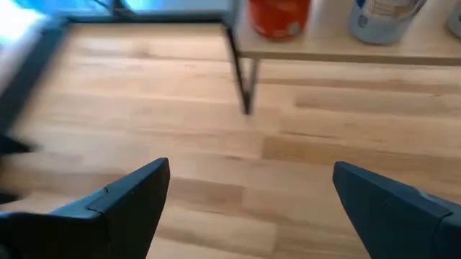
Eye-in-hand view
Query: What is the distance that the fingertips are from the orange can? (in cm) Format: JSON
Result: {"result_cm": 16.9}
